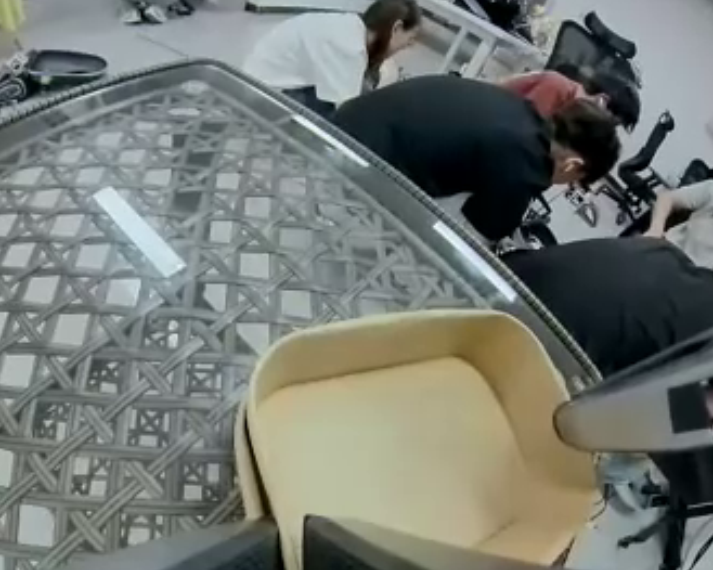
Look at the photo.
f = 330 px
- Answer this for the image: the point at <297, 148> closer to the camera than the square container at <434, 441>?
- nope
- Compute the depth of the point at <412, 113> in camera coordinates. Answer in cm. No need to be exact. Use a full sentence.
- The estimated depth of the point at <412, 113> from the camera is 71 centimetres.
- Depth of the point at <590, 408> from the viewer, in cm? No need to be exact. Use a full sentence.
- Along the camera's viewing axis, the point at <590, 408> is 14 centimetres out.
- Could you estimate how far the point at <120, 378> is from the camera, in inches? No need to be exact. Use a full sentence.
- The depth of the point at <120, 378> is 6 inches.
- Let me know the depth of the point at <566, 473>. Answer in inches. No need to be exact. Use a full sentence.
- The z-distance from the camera to the point at <566, 473> is 6 inches.
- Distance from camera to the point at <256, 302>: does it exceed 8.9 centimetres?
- yep
